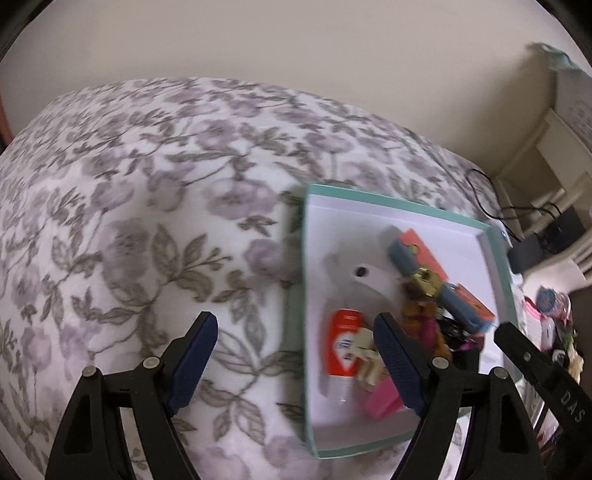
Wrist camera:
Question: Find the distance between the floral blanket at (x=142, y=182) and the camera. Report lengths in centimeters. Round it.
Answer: The floral blanket at (x=142, y=182) sits about 22 centimeters away.

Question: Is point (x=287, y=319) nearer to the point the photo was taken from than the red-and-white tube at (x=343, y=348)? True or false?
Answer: false

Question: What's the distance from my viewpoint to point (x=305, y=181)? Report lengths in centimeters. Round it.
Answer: The depth is 25 centimeters.

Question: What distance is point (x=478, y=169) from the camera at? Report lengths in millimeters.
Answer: Its depth is about 413 millimeters.

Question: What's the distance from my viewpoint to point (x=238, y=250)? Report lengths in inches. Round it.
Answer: It's roughly 8 inches from the lens.

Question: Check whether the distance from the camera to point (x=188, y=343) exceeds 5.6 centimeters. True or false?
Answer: true

